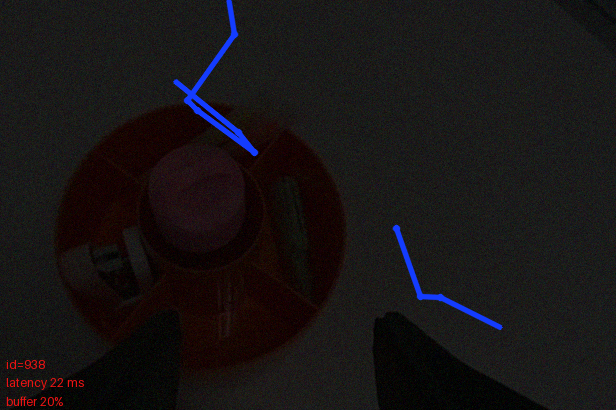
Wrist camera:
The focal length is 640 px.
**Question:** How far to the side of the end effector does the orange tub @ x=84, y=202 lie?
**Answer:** 10.7cm left.

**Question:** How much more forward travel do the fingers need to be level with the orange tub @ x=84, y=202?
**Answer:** 16.0cm.

